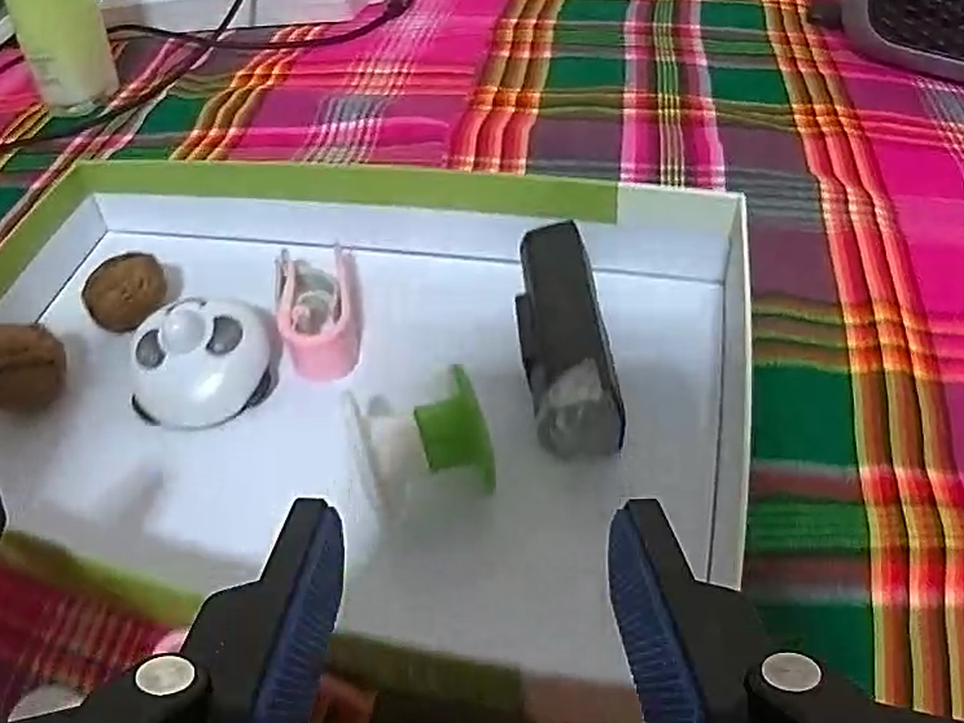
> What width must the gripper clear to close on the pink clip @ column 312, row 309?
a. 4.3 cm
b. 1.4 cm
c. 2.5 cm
c
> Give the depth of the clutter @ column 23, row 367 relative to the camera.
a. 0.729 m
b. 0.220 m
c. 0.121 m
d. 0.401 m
b
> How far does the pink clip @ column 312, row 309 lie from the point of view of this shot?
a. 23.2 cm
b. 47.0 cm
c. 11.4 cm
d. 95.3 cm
a
